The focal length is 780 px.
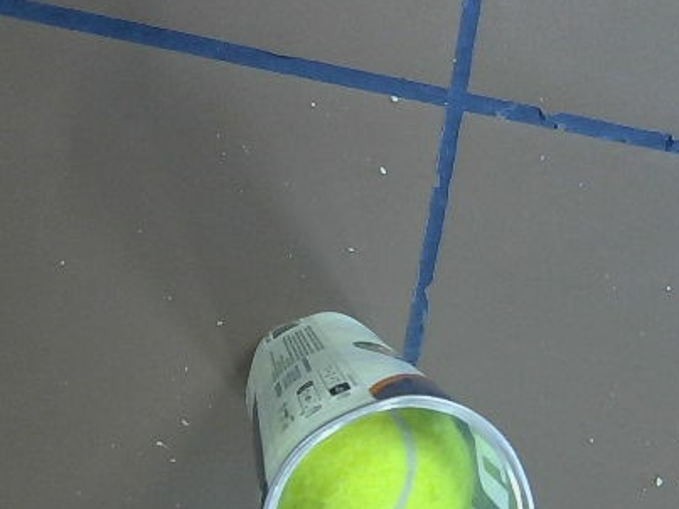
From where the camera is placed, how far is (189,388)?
1.353ft

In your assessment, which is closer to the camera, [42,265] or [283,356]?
[283,356]

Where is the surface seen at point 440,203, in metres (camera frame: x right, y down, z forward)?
(0.055, -0.028, 0.426)

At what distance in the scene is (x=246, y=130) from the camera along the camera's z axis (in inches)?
16.10

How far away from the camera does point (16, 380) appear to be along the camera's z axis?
0.40 metres

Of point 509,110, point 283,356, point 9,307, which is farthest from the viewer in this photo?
point 509,110

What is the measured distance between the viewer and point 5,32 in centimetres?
38.9

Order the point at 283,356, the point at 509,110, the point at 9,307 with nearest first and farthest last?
the point at 283,356 < the point at 9,307 < the point at 509,110

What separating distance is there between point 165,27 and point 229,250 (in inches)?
4.58

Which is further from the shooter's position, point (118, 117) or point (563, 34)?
point (563, 34)

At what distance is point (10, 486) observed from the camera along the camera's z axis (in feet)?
1.32

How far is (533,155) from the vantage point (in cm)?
43.3

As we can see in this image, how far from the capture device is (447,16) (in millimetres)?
421

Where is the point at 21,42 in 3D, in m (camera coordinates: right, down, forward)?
(-0.156, -0.103, 0.391)

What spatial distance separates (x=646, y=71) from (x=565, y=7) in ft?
0.20

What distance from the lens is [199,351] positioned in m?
0.41

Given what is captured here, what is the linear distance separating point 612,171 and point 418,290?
130 mm

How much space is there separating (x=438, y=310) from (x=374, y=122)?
0.11 m

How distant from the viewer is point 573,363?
44.4 centimetres

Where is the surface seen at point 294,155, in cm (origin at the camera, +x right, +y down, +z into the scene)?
(-2.4, -5.2, 41.3)

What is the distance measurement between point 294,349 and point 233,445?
0.11 m

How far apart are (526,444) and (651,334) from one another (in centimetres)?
9.7

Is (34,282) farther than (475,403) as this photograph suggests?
No
